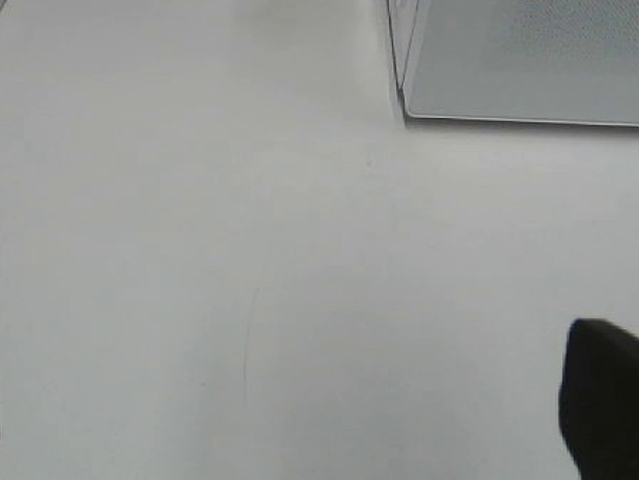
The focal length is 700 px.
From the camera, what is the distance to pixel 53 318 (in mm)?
416

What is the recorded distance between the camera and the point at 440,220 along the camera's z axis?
485 millimetres

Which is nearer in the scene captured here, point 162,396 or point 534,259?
point 162,396

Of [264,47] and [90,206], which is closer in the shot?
[90,206]

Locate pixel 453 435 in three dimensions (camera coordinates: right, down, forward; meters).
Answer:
(0.071, 0.103, 0.389)

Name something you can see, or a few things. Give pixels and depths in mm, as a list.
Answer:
- bare white worktop [175,235]: 461 mm
- microwave [560,9]: 458 mm

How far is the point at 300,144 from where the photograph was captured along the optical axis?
1.719 feet

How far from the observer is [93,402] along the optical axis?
1.262ft

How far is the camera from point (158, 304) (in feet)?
1.40

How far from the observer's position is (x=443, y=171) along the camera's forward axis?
515 mm

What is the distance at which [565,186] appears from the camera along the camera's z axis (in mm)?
512

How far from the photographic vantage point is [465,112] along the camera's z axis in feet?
1.73

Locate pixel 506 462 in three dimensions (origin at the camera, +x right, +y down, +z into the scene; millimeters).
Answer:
(96, 114, 382)

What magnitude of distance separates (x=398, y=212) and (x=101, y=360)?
0.22 m

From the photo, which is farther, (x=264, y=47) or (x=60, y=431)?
(x=264, y=47)

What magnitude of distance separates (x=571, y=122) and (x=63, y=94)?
399 millimetres

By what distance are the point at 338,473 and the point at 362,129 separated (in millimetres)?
264

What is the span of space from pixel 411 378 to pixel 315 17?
36.1cm
